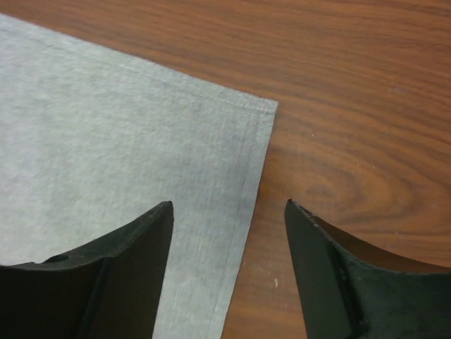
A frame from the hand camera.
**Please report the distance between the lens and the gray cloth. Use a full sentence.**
As far as I can tell, the gray cloth is 19.5 cm from the camera.

